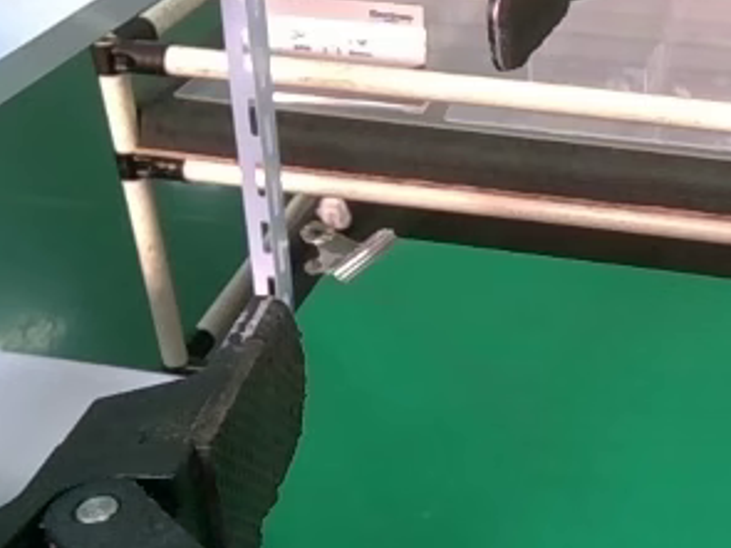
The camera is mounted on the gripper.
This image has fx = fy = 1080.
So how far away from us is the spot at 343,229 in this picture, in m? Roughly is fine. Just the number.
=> 1.2
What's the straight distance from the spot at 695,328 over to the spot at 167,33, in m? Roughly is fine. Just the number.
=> 0.8
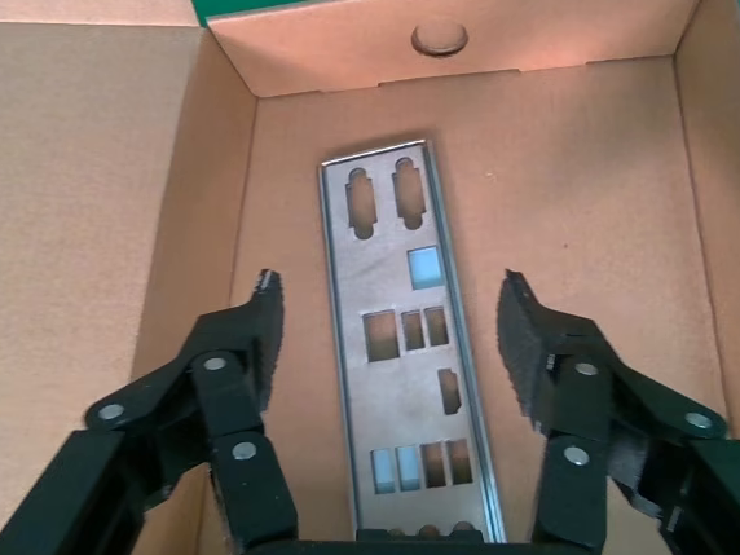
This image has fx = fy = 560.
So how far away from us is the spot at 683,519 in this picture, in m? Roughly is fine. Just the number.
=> 0.1
